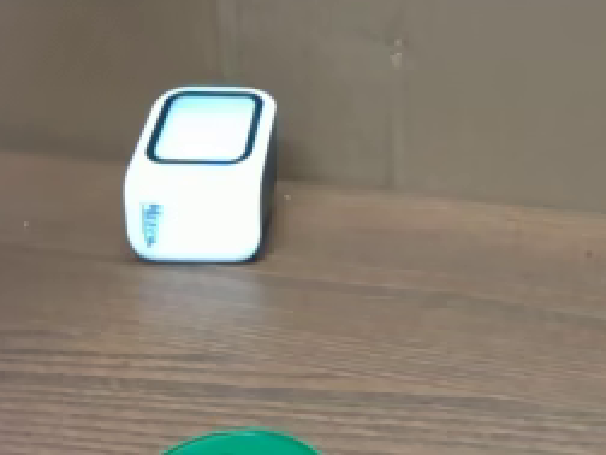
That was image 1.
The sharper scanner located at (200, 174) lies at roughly 0.532 m from the camera.
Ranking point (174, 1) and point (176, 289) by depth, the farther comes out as point (174, 1).
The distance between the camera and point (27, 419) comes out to 0.412 m.
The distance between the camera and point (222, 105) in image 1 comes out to 0.588 m.
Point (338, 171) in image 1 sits 0.669 m from the camera.
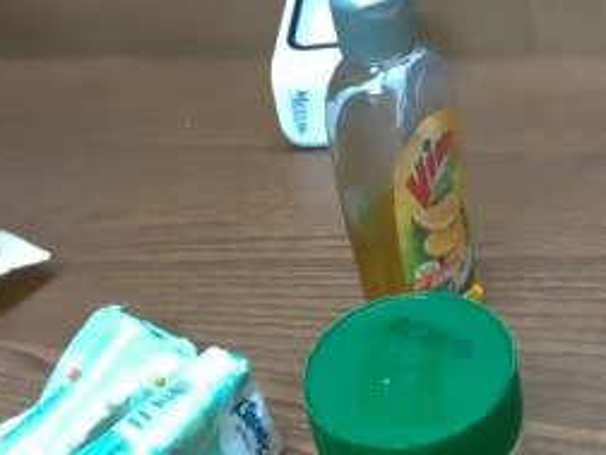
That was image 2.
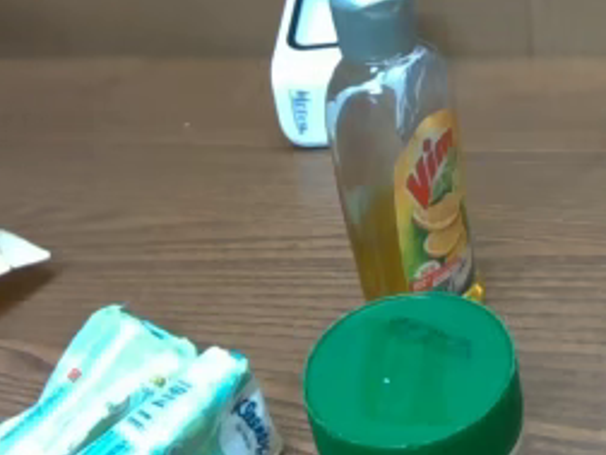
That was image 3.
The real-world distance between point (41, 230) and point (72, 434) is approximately 0.245 m.
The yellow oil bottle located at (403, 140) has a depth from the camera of 0.299 m.
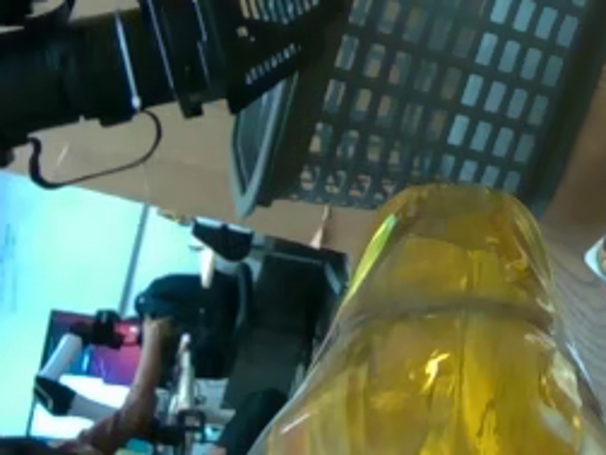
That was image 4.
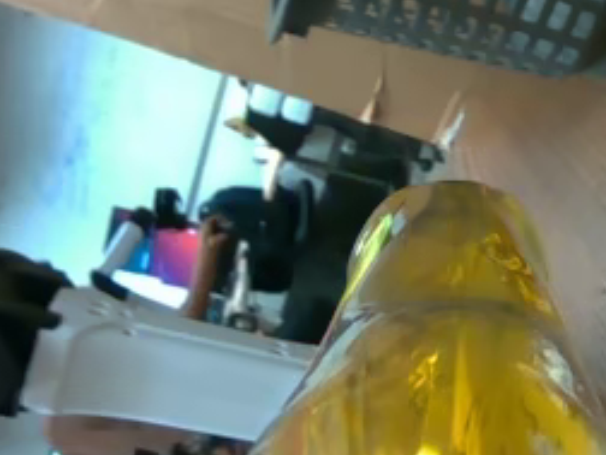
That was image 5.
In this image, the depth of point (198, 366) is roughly 0.466 m.
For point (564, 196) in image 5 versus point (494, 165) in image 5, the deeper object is point (494, 165) in image 5.
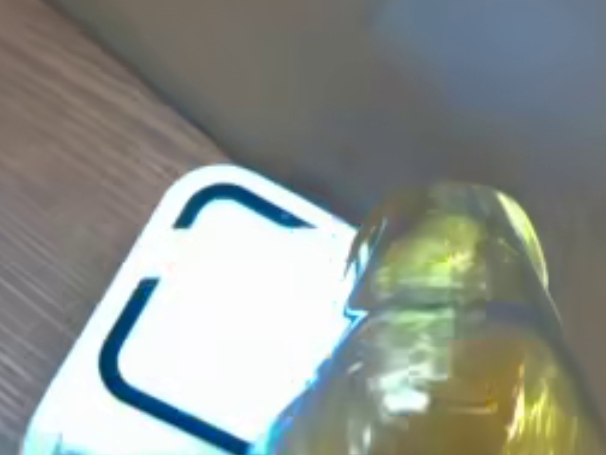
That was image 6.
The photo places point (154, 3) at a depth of 0.392 m.
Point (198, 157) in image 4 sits 1.015 m from the camera.
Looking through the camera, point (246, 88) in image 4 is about 0.531 m away.
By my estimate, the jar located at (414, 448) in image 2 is 0.207 m from the camera.
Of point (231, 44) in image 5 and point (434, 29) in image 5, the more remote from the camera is point (231, 44) in image 5.
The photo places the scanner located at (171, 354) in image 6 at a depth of 0.281 m.
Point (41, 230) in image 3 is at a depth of 0.539 m.
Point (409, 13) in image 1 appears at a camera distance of 0.590 m.
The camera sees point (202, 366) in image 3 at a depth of 0.301 m.
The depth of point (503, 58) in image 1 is 0.577 m.
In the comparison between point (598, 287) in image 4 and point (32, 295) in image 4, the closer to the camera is point (598, 287) in image 4.
